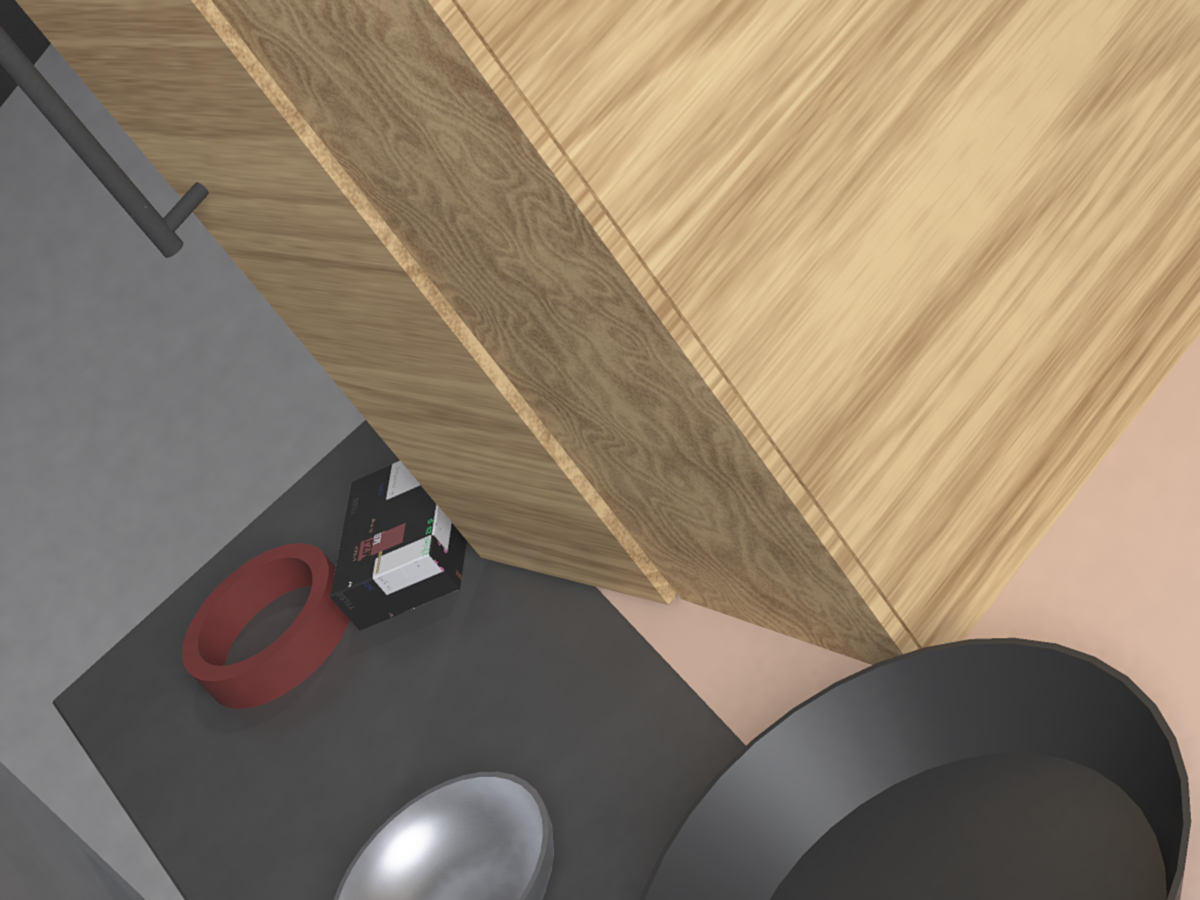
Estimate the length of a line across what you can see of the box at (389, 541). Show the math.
Real span ≈ 6.7 cm
Edges: (336, 565), (447, 517)
Span in the image = √((447 − 336)² + (565 − 517)²) = 121 px
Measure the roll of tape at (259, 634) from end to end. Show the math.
Real span ≈ 9.5 cm
Edges: (205, 689), (331, 563)
Span in the image = √((331 − 205)² + (689 − 563)²) = 178 px
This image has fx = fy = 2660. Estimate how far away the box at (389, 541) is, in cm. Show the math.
Depth = focal length × real span ÷ span in the image = 2660 × 6.7 ÷ 121 = 147.3 cm
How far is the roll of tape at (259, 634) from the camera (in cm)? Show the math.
Depth = focal length × real span ÷ span in the image = 2660 × 9.5 ÷ 178 = 142.0 cm
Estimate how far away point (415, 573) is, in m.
1.383
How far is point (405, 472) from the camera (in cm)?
144.3
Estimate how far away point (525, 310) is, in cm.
111.5
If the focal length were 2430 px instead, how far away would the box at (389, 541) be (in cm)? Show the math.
Depth = focal length × real span ÷ span in the image = 2430 × 6.7 ÷ 121 = 134.6 cm
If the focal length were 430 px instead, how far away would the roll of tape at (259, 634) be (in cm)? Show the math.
Depth = focal length × real span ÷ span in the image = 430 × 9.5 ÷ 178 = 22.9 cm
